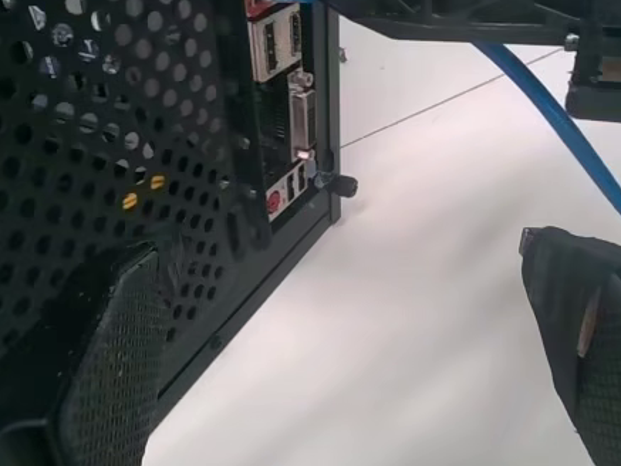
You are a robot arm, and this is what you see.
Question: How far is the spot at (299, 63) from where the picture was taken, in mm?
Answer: approximately 209 mm

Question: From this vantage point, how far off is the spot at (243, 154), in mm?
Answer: approximately 188 mm

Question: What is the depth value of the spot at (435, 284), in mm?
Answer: approximately 238 mm

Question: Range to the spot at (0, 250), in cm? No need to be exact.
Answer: approximately 12 cm

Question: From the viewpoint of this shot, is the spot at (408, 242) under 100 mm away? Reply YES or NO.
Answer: NO

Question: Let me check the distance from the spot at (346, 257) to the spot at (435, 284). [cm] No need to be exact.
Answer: approximately 4 cm

